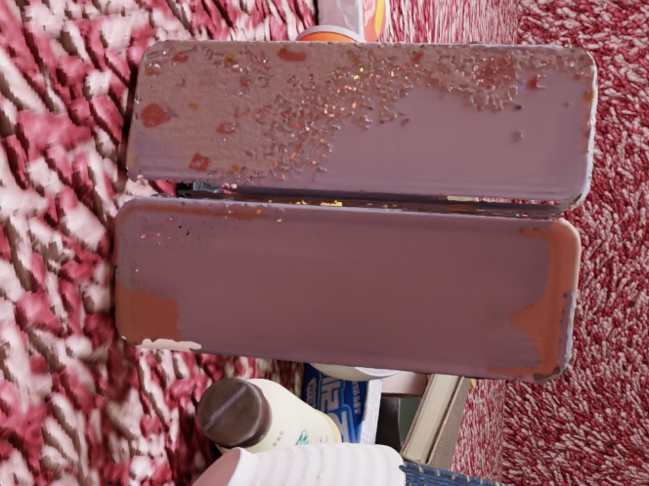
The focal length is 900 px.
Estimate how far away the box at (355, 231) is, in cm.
41.6
